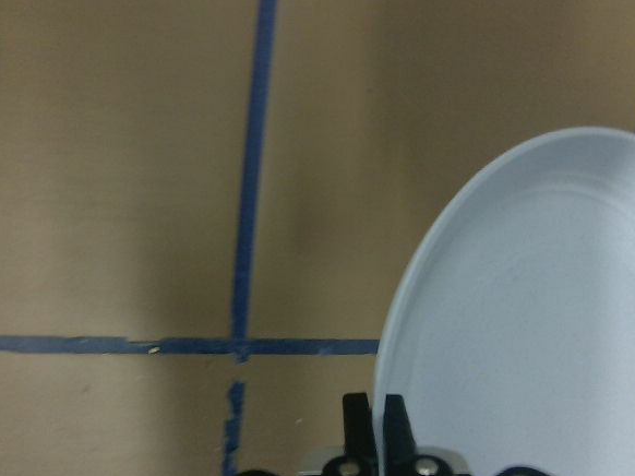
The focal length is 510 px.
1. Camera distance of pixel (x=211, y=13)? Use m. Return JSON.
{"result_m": 0.260}
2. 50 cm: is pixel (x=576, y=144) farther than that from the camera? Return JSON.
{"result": false}
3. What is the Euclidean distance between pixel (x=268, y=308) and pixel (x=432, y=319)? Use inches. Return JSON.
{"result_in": 5.0}
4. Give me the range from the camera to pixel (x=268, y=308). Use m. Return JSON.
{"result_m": 0.289}
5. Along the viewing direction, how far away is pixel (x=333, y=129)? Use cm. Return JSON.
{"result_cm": 27.9}
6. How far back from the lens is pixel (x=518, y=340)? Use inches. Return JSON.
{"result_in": 7.7}
